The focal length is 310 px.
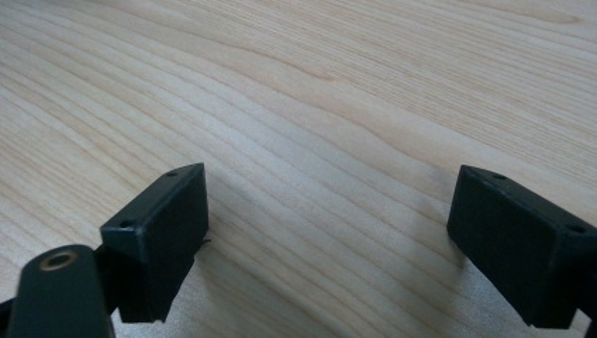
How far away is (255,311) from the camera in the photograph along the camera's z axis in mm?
88

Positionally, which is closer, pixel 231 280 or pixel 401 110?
pixel 231 280

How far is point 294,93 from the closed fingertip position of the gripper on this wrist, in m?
0.043

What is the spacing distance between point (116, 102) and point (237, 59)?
0.174 feet

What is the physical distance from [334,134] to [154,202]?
7.0 cm

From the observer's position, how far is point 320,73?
0.429 feet

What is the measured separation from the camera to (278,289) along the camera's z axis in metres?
0.091

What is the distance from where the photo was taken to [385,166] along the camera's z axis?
0.360 feet

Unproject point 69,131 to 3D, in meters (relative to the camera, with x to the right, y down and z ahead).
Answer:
(-0.088, -0.015, 0.117)

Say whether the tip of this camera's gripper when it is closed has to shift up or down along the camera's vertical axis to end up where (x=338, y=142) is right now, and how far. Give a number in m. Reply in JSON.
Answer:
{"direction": "up", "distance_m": 0.018}

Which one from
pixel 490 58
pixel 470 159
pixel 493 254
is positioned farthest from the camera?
pixel 490 58

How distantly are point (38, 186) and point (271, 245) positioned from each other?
8.5 cm

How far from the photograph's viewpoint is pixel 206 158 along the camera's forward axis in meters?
0.112

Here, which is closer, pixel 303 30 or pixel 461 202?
pixel 461 202

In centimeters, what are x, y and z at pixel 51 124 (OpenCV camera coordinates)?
(-9.7, -1.8, 11.9)

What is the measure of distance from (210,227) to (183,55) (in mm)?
82

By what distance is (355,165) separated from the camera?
0.110m

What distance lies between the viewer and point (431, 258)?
0.311ft

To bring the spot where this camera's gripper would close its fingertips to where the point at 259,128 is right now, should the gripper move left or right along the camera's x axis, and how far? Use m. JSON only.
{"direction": "left", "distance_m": 0.023}

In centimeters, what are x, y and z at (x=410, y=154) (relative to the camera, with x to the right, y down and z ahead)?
(4.2, -0.6, 11.2)

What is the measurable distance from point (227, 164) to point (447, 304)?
8.3 cm

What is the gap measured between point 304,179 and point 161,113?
6.4cm

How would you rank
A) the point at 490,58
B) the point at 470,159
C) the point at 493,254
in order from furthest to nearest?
the point at 490,58 → the point at 470,159 → the point at 493,254

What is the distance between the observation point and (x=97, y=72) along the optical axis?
0.433 feet

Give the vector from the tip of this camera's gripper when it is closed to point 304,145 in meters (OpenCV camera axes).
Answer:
(-0.006, -0.017, 0.002)

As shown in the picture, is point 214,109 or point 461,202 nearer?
point 461,202

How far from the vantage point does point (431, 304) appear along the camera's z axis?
8.9 cm
